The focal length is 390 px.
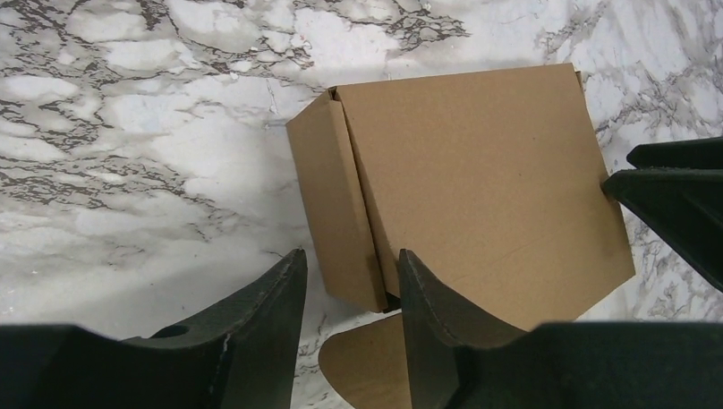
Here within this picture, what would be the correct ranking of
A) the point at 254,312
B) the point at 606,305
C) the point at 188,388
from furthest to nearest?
1. the point at 606,305
2. the point at 254,312
3. the point at 188,388

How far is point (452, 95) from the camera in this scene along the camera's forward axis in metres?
0.182

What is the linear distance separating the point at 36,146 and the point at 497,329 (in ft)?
0.564

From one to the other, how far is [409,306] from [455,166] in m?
0.085

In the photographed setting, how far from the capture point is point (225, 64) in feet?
0.599

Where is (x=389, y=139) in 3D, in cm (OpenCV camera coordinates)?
(1.2, -2.7, 16.0)

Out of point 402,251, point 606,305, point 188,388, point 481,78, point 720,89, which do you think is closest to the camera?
point 188,388

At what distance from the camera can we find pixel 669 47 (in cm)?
42.2

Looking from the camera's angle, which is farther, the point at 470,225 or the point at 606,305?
the point at 606,305

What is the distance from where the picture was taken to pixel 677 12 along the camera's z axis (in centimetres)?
43.4

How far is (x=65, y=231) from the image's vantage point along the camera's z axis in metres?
0.151

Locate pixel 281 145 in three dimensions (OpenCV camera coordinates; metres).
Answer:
(-0.040, -0.029, 0.195)

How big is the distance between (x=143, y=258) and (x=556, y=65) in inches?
9.58

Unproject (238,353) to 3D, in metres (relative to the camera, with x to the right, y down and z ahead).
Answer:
(-0.021, 0.026, 0.067)

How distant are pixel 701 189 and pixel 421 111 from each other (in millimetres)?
158

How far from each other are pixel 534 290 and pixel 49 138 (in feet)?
0.715

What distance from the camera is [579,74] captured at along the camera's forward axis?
0.794 feet

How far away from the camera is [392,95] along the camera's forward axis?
16.4 centimetres

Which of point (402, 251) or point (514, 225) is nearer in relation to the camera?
point (402, 251)

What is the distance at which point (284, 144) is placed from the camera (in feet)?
0.644

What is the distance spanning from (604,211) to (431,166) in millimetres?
133

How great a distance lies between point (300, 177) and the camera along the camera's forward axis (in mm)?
195

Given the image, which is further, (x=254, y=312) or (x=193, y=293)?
(x=193, y=293)
